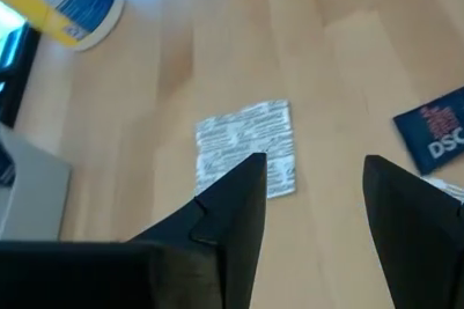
Give the along-axis distance from the fingertip plane to the silvery bandage packet @ column 249, row 131. Roughly is fine.
Around 19 centimeters
Compute the lateral displacement of the silvery bandage packet @ column 249, row 131 from the center of the fingertips. Roughly is fine.
4 centimeters to the left
